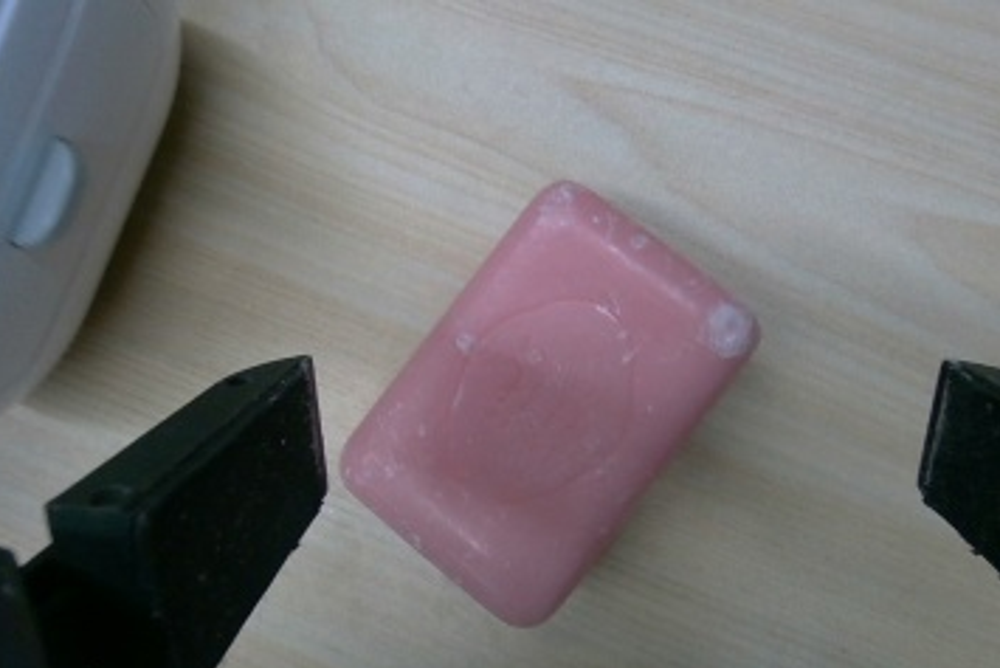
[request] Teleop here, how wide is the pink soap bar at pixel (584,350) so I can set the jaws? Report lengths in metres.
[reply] roughly 0.049 metres
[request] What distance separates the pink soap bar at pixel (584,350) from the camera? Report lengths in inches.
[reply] Close to 4.5 inches.
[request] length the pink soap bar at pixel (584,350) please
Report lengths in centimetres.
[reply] Estimated 7.4 centimetres.
